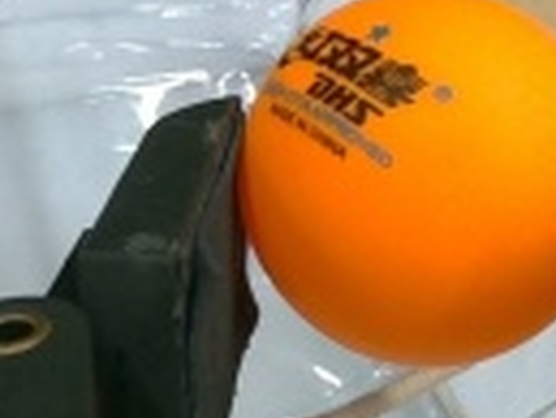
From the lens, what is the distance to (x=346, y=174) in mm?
72

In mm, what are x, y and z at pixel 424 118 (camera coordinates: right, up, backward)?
(11, 7, -71)

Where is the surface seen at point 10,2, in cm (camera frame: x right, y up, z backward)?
(-11.3, 8.9, -40.2)

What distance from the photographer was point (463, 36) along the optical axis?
0.242ft

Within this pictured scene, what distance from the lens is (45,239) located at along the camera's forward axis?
35.9 cm

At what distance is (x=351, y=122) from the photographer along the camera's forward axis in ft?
0.24

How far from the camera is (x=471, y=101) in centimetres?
7.1

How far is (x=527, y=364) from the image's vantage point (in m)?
0.38

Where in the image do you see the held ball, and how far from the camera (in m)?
(428, 170), 0.070 m

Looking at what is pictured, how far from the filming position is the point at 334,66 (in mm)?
74

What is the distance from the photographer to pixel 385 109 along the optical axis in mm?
71
